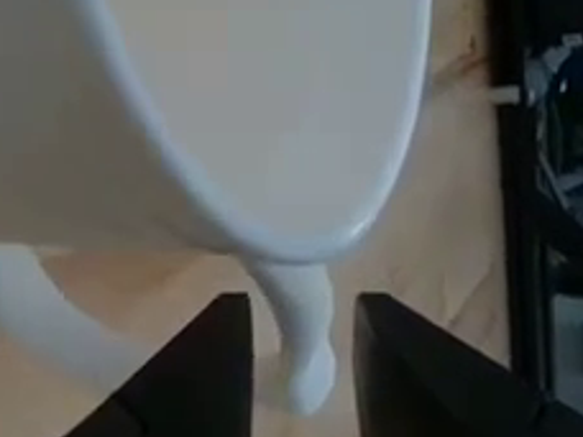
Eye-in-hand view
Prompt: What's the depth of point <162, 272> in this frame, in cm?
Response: ~22 centimeters

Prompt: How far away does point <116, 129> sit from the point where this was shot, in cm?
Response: ~6 centimeters

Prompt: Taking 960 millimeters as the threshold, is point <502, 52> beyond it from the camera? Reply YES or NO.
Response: NO

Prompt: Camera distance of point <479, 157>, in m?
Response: ~0.55 meters

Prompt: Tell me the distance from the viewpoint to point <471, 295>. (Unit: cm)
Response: ~53 centimeters

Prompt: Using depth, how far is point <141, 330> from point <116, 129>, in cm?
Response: ~16 centimeters

